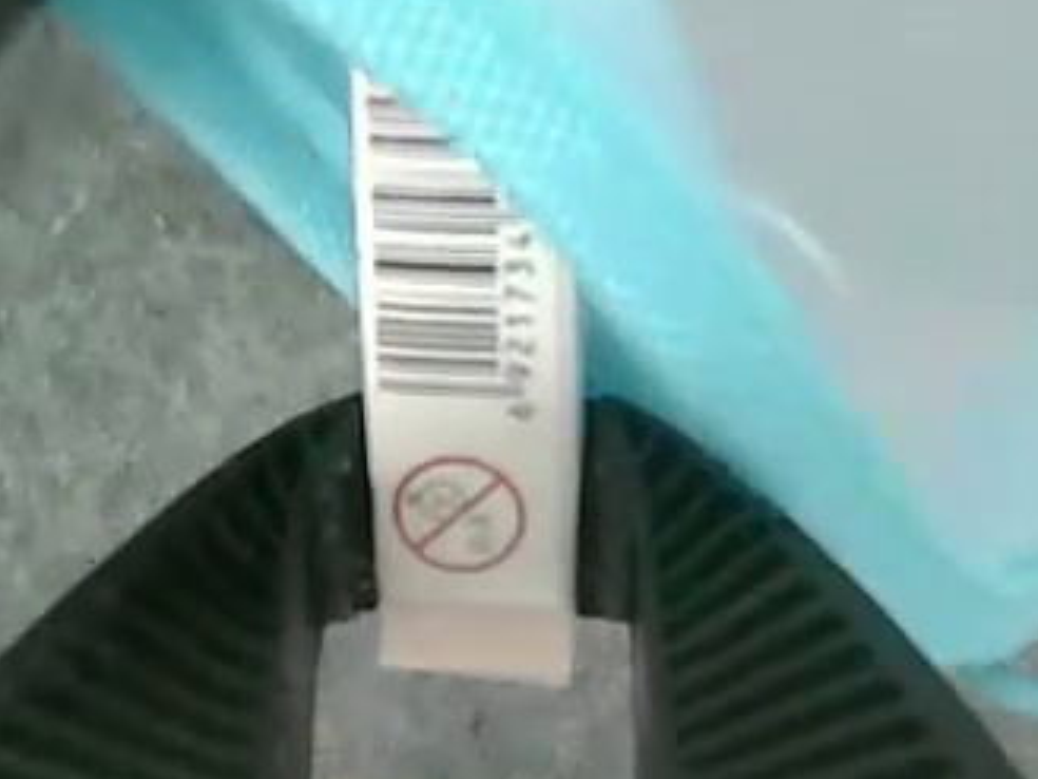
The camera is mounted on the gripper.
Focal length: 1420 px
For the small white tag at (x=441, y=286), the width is 0.7 inches.
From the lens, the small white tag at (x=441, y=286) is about 4.5 inches away.
